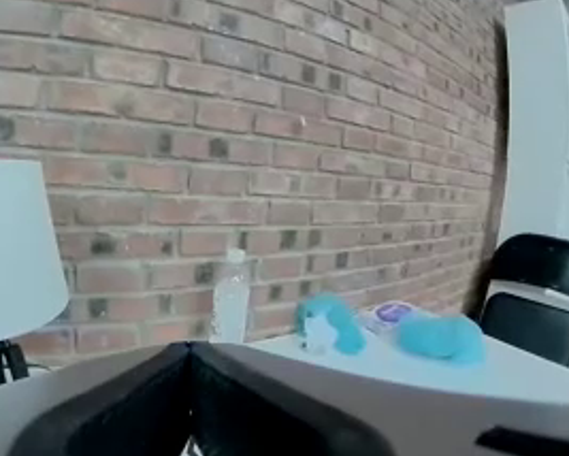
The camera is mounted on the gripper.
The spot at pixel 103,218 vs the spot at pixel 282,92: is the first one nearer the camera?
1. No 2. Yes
2.
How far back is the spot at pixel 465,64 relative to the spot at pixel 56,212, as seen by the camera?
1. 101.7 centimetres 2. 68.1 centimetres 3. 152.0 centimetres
2.
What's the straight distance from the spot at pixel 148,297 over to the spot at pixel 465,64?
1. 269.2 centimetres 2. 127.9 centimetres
2.
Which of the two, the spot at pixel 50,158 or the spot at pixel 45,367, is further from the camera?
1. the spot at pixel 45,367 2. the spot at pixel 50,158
1.
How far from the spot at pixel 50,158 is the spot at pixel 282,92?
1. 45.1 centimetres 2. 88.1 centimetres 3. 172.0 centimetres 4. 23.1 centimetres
1.
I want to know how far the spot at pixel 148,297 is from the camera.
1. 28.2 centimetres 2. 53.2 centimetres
2.
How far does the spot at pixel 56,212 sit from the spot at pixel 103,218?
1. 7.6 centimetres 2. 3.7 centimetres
1.
